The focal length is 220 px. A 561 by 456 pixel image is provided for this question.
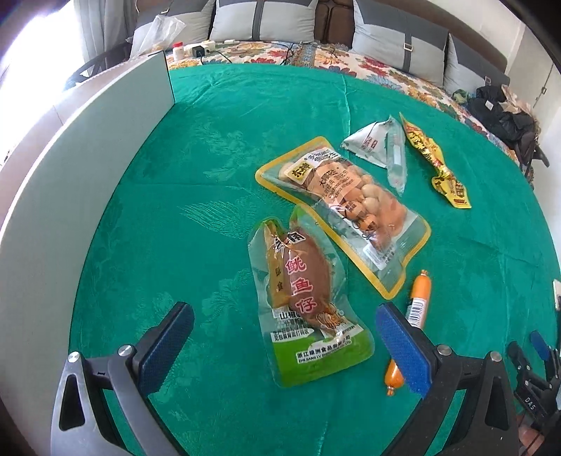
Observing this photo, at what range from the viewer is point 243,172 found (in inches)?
7.78

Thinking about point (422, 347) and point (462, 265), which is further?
point (462, 265)

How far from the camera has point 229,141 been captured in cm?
21.8

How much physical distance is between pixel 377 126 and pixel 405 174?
0.060m

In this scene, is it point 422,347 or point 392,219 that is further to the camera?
point 392,219

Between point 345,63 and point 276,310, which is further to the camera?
point 345,63

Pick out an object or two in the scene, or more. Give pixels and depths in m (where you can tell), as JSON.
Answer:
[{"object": "squid pouch", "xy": [304, 298], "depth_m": 0.128}, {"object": "orange sausage", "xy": [416, 308], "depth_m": 0.135}, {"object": "grey box wall", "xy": [116, 115]}, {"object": "green cloth", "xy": [175, 217], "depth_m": 0.171}]

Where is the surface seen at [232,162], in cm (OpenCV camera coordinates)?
(-5.2, -7.9, 20.3)

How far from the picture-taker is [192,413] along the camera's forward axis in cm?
10.4

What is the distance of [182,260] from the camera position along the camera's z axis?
0.506 ft

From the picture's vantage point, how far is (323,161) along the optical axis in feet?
0.574

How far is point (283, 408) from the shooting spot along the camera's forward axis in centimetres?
11.2

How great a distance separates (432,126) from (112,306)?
53.1 cm

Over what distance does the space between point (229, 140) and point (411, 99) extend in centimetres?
43.3

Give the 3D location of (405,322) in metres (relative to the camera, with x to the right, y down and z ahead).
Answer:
(0.056, 0.037, 0.083)

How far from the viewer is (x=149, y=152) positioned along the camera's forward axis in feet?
0.682

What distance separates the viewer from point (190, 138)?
8.67 inches

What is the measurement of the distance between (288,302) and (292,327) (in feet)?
0.052
